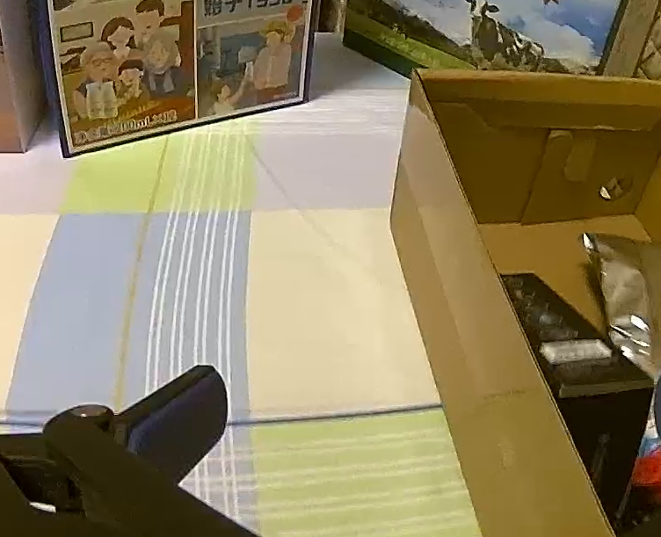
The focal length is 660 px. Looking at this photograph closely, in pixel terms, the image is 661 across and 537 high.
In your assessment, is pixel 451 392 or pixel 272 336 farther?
pixel 272 336

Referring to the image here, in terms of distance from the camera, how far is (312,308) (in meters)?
0.424

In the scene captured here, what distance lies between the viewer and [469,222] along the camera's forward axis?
295 millimetres

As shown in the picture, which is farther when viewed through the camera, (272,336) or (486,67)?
(486,67)

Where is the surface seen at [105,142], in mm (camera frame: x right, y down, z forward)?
(-188, -99, 515)

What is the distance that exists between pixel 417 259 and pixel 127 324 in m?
0.188

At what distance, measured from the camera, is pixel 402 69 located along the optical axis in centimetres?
63.2

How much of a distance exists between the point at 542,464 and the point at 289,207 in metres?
0.306

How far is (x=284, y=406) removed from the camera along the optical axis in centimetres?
37.2

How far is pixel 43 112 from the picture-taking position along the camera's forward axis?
542 millimetres

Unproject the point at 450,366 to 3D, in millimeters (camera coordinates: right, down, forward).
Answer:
(64, 54, 350)

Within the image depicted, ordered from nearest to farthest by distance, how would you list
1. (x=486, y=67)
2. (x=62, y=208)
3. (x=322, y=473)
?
1. (x=322, y=473)
2. (x=62, y=208)
3. (x=486, y=67)

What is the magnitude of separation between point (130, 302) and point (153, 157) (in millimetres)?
151

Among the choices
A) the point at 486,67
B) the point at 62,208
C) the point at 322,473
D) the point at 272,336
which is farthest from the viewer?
the point at 486,67

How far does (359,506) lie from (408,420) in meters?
0.063

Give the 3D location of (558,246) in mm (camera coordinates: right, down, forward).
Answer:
(172, -16, 475)

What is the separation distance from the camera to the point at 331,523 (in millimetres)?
323

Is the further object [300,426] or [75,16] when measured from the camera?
[75,16]

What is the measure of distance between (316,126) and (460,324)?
11.62 inches

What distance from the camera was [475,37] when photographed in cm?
55.2

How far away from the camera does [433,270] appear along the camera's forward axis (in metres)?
0.367

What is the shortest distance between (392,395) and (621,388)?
6.77 inches

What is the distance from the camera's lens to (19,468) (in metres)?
0.088
